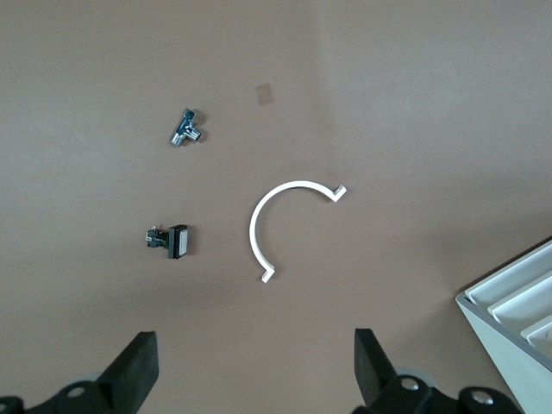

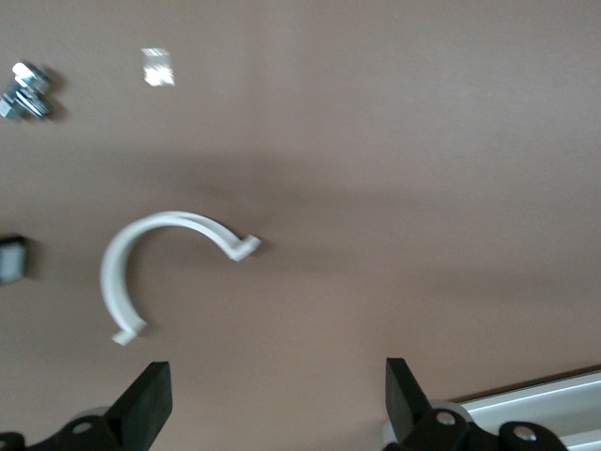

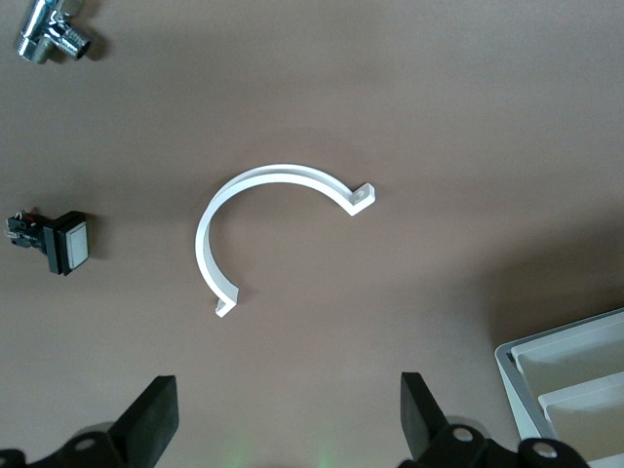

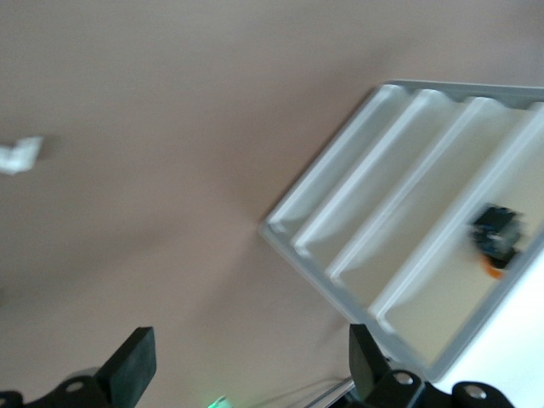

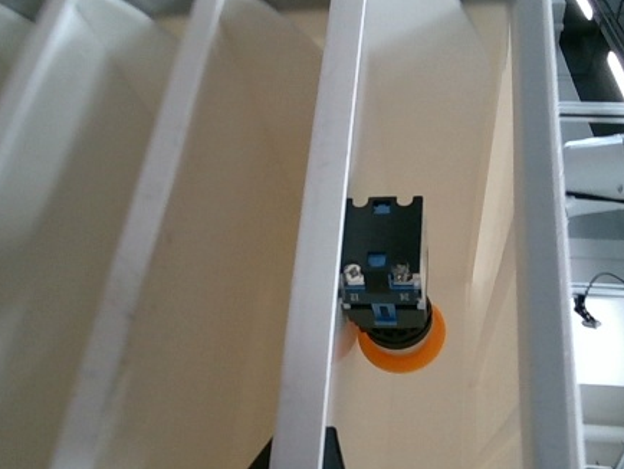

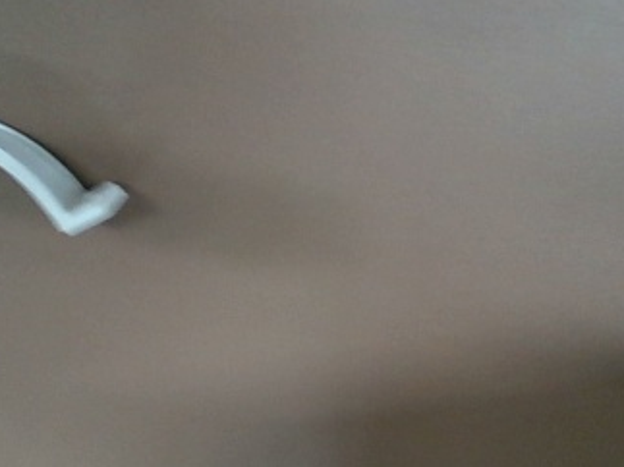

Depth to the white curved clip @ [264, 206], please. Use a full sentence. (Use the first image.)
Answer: The white curved clip @ [264, 206] lies at roughly 54.0cm from the camera.
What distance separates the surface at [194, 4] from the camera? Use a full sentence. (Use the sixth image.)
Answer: Measured from the camera, the surface at [194, 4] is 32.1cm away.
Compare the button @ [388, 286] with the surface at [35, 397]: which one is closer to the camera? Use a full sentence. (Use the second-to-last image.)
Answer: Of the surface at [35, 397] and the button @ [388, 286], the one nearer the lens is the button @ [388, 286].
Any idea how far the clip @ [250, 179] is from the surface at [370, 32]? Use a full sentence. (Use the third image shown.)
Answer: The distance separating the clip @ [250, 179] and the surface at [370, 32] is roughly 14.4cm.
